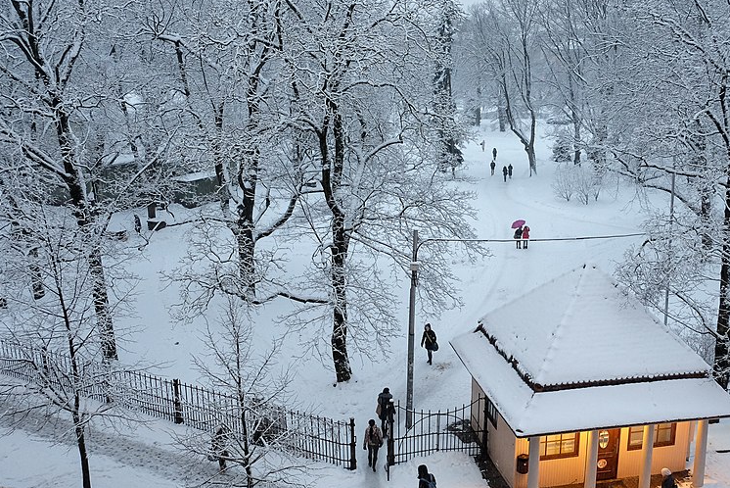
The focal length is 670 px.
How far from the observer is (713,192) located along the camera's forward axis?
19194mm

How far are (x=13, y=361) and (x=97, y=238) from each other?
13.4ft

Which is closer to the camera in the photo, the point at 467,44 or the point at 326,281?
the point at 326,281

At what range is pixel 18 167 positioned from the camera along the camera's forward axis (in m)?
21.5

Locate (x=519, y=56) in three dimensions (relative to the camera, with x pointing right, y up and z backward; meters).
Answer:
(12.81, 15.54, -55.55)

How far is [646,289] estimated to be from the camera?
1891 cm

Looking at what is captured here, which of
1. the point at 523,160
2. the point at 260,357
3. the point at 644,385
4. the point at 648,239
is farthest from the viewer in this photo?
the point at 523,160

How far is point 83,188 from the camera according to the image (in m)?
22.3

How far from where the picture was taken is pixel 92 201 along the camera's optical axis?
78.9 feet

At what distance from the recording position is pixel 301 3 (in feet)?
68.0

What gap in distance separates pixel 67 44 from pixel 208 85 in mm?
5980

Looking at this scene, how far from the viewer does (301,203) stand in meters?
22.5

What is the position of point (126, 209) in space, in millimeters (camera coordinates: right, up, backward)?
(-11222, 1629, -32576)

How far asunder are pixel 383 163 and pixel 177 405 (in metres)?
10.1

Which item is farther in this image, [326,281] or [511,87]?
[511,87]

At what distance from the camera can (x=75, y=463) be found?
59.0 feet

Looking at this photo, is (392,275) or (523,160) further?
(523,160)

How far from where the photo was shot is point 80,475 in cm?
1741

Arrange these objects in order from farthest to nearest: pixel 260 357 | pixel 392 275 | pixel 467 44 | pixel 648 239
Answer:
pixel 467 44
pixel 392 275
pixel 260 357
pixel 648 239

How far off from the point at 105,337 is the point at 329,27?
10.3m

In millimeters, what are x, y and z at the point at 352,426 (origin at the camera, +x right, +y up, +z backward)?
(-298, -4578, -16816)

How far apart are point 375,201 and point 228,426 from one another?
9709 millimetres

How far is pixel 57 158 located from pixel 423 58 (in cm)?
1324
